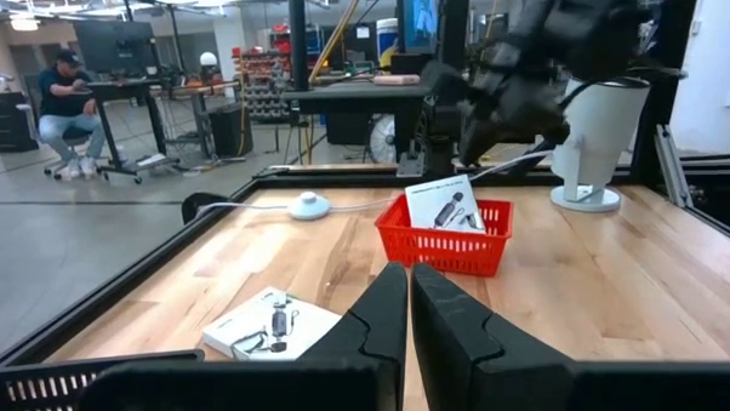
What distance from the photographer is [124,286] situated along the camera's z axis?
0.478m

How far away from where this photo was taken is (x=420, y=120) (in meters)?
0.751

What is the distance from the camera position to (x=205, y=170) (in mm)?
3488

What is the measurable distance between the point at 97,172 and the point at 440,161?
3.686 metres

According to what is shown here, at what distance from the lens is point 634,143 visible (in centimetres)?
68.1

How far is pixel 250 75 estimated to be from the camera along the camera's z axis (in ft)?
12.603

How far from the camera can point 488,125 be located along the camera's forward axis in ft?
1.405

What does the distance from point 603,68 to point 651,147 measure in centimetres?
43.3

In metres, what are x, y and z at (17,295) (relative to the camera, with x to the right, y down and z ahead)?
(-1.613, 0.417, 1.827)

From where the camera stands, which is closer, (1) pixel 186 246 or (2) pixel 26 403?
(2) pixel 26 403

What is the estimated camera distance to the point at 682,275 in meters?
0.436

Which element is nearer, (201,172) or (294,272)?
(294,272)

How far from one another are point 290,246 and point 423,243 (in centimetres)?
20.3

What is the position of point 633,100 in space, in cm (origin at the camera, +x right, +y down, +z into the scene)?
(37.9, -14.9, 54.4)

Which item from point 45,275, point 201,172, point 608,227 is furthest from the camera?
point 201,172

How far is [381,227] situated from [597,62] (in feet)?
0.906

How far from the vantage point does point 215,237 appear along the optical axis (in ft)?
2.024

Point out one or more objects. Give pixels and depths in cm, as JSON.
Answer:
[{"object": "white packet", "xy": [445, 207], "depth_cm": 51.9}]
